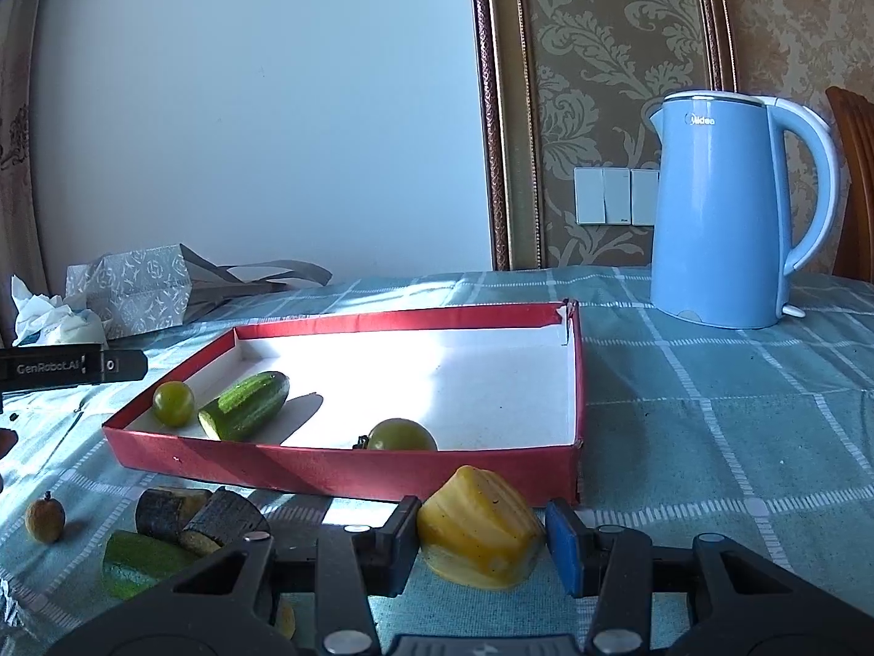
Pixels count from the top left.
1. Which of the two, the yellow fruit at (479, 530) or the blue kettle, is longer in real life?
the blue kettle
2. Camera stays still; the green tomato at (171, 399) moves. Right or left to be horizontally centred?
right
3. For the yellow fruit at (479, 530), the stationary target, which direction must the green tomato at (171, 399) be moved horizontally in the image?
right
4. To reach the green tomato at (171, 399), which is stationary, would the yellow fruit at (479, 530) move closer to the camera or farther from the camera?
farther
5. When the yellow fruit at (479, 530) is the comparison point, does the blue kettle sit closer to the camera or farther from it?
farther
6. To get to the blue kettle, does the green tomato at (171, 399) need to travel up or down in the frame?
up
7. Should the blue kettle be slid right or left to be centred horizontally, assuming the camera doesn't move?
left
